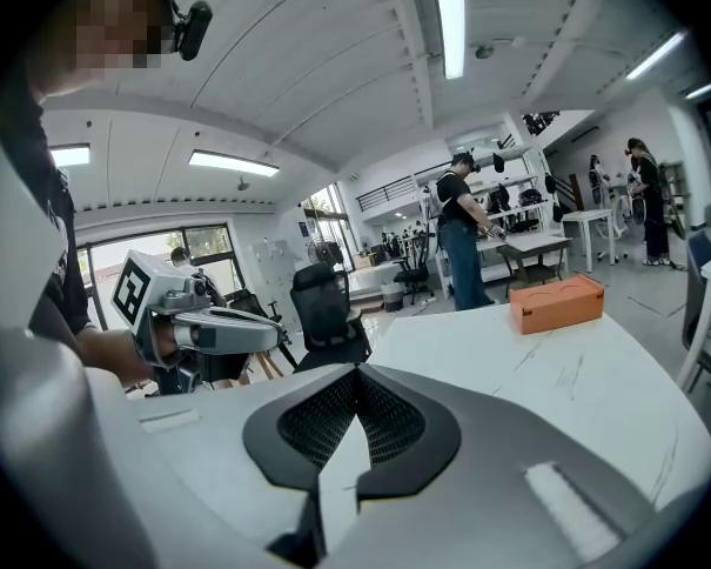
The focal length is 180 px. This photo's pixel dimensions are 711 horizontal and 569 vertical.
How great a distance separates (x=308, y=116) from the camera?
1642mm

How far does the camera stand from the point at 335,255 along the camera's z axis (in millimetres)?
4754

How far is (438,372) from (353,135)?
3266 millimetres

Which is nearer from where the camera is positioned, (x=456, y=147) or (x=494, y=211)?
(x=494, y=211)

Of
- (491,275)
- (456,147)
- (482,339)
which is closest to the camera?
(482,339)

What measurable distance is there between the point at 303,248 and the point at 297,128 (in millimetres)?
3167

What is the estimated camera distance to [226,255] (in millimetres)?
3143

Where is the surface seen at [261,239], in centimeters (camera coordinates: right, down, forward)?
(-210.0, -99.7, 363.7)

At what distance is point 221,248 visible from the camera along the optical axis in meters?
3.060

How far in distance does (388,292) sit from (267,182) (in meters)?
3.017

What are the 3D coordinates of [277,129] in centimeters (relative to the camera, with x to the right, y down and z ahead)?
(-99.6, -194.1, 170.2)

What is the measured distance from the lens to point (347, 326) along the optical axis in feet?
4.466

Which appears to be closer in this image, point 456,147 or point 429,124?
point 429,124

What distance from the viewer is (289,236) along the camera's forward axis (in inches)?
171.97

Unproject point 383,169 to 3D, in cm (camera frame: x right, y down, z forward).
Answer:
(83.2, -343.2, 470.5)

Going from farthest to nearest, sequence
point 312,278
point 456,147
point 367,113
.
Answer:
point 456,147 > point 367,113 > point 312,278

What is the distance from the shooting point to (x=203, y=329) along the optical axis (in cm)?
13.2

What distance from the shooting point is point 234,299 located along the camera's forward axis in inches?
112.49

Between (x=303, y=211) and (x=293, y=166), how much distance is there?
6.328 ft

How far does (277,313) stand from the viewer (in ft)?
10.575

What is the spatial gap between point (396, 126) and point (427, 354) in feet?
11.107

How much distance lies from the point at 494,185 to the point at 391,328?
8.356ft

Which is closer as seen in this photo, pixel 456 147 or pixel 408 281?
pixel 408 281
